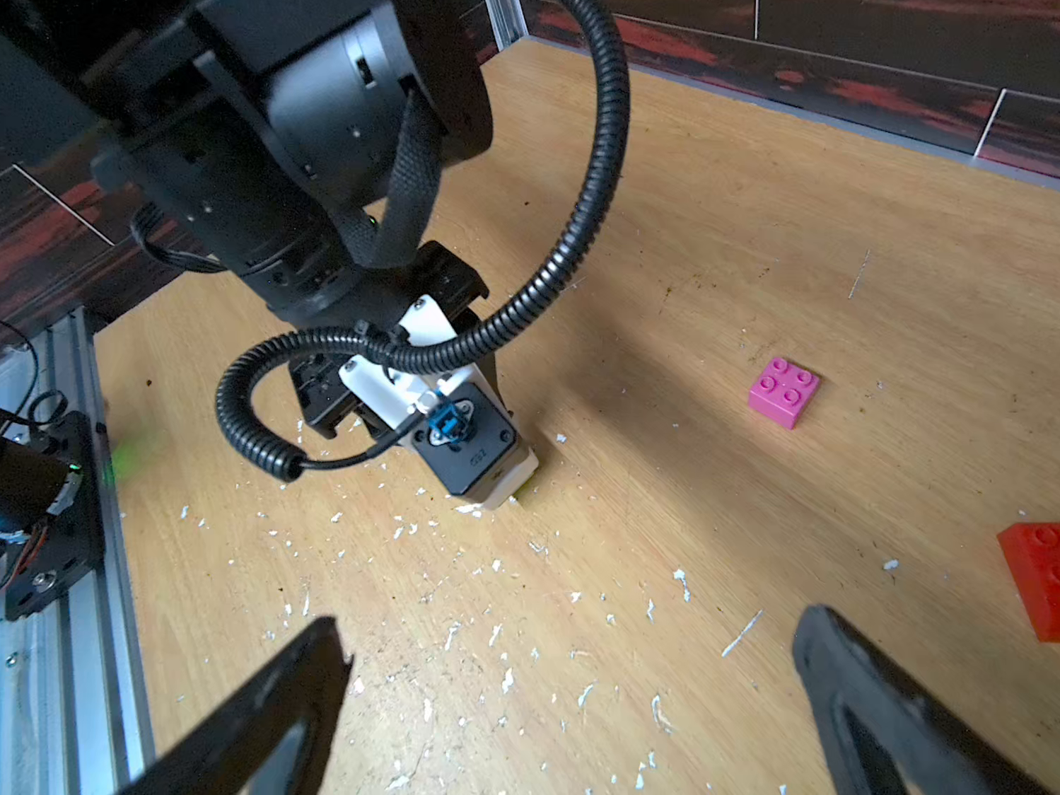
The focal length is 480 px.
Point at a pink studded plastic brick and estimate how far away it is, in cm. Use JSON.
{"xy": [787, 386], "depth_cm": 30.4}
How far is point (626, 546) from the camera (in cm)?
29.4
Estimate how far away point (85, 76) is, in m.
0.137
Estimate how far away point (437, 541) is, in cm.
32.7
